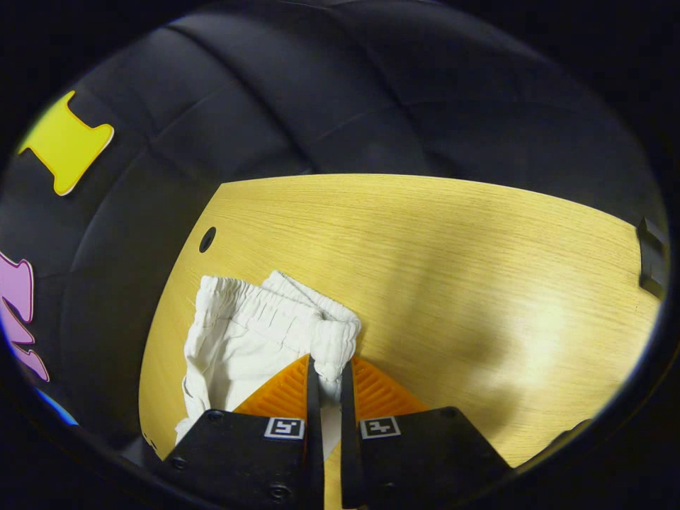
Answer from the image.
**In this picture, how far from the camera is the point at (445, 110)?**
35.2 centimeters

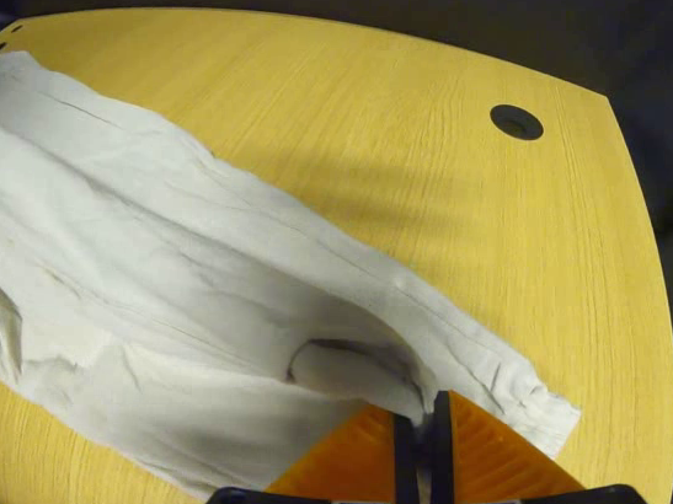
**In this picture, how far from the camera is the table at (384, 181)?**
28.4 centimeters

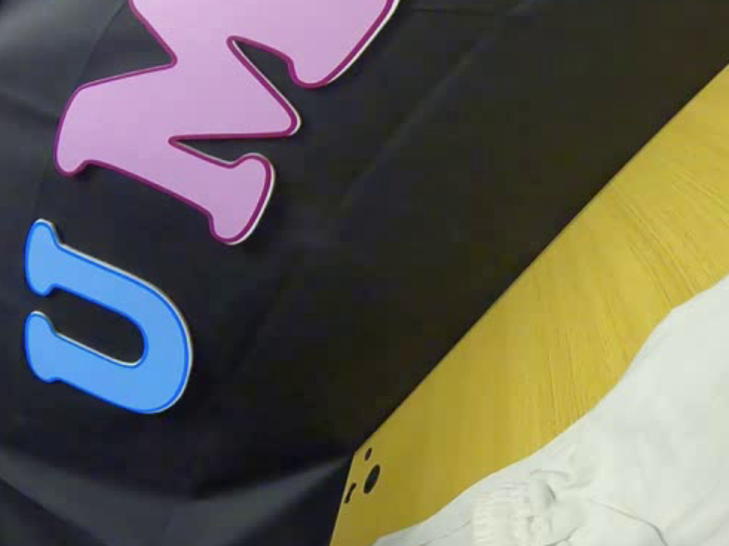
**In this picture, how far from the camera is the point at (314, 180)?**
51.2 centimeters

